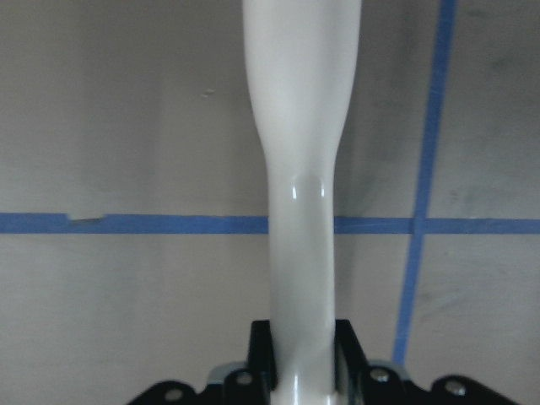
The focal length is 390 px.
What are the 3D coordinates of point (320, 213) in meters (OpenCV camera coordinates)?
(0.016, 0.005, 0.136)

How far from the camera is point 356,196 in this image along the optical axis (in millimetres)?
219

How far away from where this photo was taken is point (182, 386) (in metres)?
0.11

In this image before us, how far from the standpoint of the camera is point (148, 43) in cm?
17.5

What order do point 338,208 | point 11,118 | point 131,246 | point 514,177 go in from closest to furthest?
point 11,118 → point 131,246 → point 338,208 → point 514,177

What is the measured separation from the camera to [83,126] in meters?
0.18

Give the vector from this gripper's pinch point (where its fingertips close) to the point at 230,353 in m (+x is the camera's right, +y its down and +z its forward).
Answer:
(-0.036, 0.028, 0.063)

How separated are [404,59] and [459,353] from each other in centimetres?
19.8

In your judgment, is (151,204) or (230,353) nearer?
(151,204)

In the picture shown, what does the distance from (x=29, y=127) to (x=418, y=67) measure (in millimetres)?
194

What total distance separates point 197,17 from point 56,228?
11.8cm

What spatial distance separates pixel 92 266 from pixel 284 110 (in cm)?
12.8

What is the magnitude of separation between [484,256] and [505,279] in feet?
0.09

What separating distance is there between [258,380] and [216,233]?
10.2 cm

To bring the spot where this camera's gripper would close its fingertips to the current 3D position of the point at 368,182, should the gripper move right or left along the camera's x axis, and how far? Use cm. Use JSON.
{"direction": "right", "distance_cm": 4.1}

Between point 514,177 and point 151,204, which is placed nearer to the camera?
point 151,204

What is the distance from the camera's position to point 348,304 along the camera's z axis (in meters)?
0.23

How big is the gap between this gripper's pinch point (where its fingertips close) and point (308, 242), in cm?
5.1

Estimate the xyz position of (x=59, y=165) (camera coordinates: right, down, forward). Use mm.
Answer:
(-99, -16, 178)

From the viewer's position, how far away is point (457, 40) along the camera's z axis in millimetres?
212

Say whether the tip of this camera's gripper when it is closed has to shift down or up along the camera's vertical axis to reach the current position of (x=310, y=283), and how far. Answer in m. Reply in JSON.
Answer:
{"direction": "up", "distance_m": 0.031}

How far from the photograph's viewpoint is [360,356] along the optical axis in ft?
0.42

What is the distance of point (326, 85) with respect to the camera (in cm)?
13.2

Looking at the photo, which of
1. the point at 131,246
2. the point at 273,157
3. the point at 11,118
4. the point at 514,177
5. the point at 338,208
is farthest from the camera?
the point at 514,177

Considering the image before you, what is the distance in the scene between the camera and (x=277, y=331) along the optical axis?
0.14m

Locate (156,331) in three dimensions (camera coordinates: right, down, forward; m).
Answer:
(-0.063, 0.070, 0.209)

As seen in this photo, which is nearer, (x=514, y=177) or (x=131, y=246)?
(x=131, y=246)
